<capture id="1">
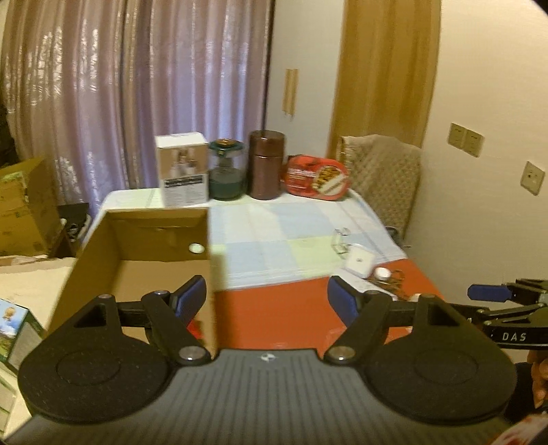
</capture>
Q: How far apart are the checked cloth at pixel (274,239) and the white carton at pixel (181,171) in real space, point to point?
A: 11.8 inches
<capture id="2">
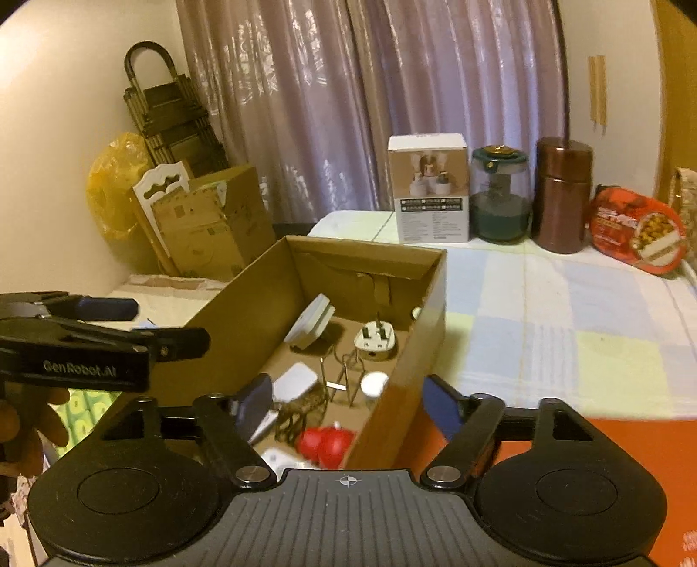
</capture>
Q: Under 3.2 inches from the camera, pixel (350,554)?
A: yes
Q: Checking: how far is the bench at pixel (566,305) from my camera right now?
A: 15.5 inches
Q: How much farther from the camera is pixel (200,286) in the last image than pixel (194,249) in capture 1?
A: 25.4 inches
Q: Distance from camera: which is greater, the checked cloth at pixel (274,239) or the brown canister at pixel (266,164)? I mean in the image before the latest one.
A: the brown canister
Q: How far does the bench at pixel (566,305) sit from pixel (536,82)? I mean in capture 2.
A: 45.5 inches
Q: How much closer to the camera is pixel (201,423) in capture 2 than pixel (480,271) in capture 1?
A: 25.6 inches
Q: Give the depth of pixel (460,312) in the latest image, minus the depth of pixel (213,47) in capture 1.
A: -30.8 inches
